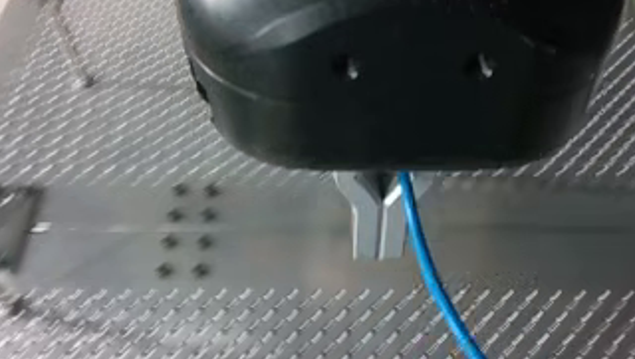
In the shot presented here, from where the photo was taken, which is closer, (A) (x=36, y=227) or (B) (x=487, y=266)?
(B) (x=487, y=266)

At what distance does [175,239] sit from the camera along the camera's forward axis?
0.541 m

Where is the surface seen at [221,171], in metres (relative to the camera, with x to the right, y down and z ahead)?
(-0.094, -0.008, 0.593)

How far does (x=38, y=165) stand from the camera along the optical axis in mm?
601

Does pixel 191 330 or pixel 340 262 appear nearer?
pixel 191 330

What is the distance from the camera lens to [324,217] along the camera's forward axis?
555 mm

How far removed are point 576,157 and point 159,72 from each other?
0.457m

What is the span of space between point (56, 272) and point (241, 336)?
6.83 inches

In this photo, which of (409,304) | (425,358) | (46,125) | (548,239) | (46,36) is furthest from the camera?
(46,36)

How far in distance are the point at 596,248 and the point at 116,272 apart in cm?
42.0

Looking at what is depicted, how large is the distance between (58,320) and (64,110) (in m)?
0.255

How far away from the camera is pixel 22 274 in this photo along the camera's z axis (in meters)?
0.519

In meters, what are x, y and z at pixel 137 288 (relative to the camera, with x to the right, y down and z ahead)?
(-0.151, 0.092, 0.509)

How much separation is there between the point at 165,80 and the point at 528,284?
43.8 centimetres

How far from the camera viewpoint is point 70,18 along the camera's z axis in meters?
0.759

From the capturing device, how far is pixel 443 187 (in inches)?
22.75

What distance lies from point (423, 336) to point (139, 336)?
0.743ft

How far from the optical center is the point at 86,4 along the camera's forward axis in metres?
0.777

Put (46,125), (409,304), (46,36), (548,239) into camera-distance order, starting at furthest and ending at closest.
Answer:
1. (46,36)
2. (46,125)
3. (548,239)
4. (409,304)

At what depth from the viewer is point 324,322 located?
1.593 ft

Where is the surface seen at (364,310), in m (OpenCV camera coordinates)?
(0.038, 0.108, 0.492)

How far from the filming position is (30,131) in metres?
0.631

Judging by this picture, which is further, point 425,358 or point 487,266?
point 487,266
